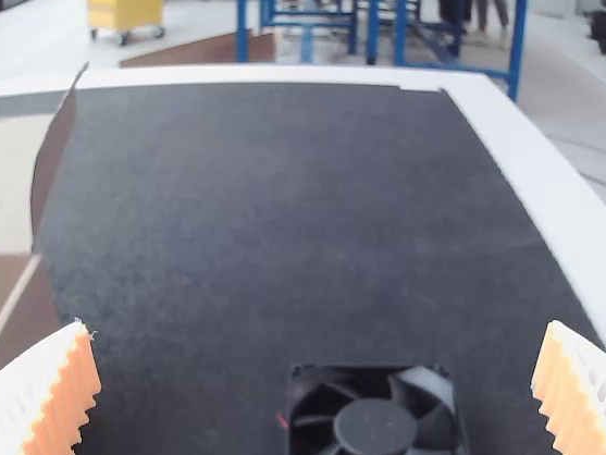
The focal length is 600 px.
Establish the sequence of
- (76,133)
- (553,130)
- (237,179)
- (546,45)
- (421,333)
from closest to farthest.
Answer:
1. (421,333)
2. (237,179)
3. (76,133)
4. (553,130)
5. (546,45)

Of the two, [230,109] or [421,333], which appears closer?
[421,333]

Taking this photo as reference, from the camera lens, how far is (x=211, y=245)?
50.5 cm

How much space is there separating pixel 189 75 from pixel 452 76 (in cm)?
46.8

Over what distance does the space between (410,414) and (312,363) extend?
94 millimetres

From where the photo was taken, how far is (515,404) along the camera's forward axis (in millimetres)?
341

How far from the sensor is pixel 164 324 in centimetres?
41.2

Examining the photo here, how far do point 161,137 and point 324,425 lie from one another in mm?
515

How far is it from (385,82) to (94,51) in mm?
4449

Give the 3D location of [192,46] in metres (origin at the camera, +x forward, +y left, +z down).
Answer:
(3.153, 0.617, -1.013)

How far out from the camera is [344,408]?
30.5cm

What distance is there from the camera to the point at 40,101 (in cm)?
88.9

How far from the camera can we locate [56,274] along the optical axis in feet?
1.516

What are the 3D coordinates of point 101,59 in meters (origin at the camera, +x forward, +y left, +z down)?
(4.469, 1.643, -1.387)

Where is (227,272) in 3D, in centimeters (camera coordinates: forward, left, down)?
(47.0, 5.9, 3.5)

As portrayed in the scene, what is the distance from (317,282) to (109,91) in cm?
62.6

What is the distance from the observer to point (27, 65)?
4.479 m

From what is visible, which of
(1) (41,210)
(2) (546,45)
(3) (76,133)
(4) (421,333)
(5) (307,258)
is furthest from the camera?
(2) (546,45)

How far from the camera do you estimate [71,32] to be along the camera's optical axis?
18.499 ft

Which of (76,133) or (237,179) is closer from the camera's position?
(237,179)

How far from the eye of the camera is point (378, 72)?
1.022 meters

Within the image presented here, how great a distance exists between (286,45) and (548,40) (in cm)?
335.5

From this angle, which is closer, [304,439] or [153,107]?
[304,439]
